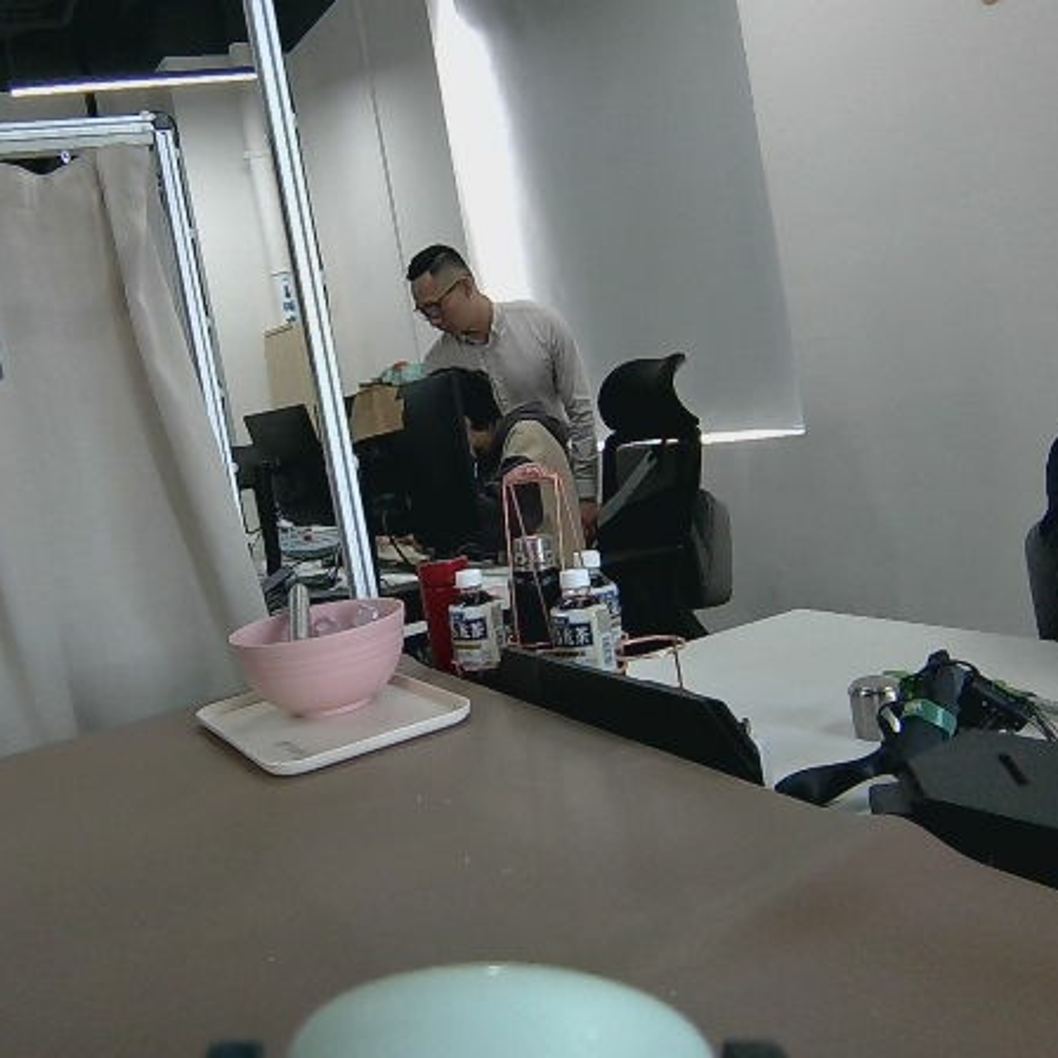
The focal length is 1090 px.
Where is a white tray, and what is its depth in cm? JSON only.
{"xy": [286, 745], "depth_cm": 109.7}
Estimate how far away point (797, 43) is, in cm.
304.7
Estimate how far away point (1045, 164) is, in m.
2.468
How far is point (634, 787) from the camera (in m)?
0.832
